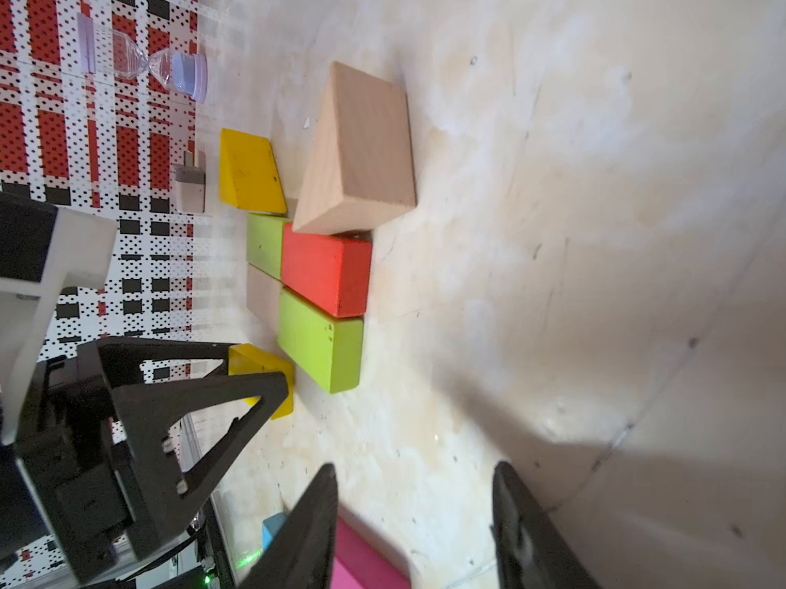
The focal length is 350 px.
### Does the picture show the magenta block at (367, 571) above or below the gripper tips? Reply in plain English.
The magenta block at (367, 571) appears below the gripper tips in the picture.

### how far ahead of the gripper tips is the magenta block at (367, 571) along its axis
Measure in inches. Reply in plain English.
The forward offset of the magenta block at (367, 571) from the gripper's fingertips along the gripper's axis is 0.5 inches.

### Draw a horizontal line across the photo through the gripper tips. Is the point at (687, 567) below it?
Yes.

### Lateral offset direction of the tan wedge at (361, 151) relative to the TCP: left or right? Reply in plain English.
Aligning the TCP with the tan wedge at (361, 151) requires a shift to the left.

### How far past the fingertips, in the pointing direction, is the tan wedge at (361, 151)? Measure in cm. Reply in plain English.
Ignoring sideways offset, the tan wedge at (361, 151) is ahead of the fingertips along the approach axis by 5.3 centimeters.

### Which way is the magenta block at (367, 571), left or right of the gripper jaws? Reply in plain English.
To line up with the magenta block at (367, 571), the gripper must shift left.

